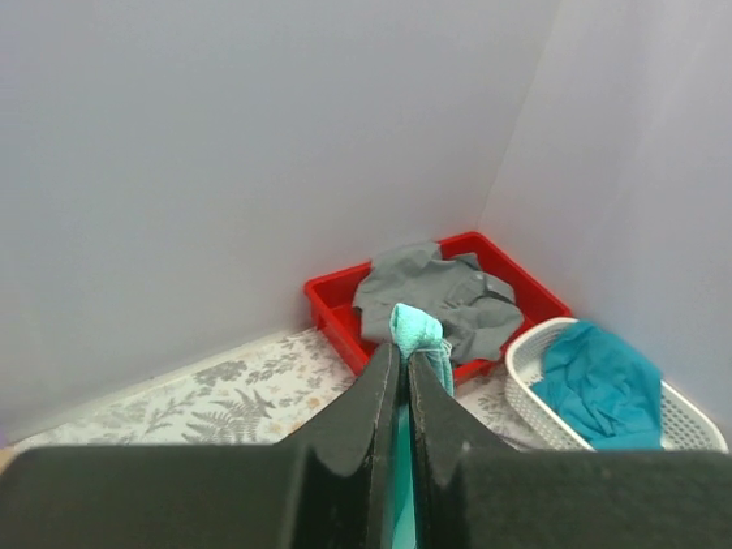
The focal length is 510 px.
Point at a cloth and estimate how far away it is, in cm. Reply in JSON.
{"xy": [599, 384], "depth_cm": 91.3}
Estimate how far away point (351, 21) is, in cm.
64.4
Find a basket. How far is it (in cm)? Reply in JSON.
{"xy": [689, 429], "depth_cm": 86.0}
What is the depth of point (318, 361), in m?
0.87
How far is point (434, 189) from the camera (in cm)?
95.9
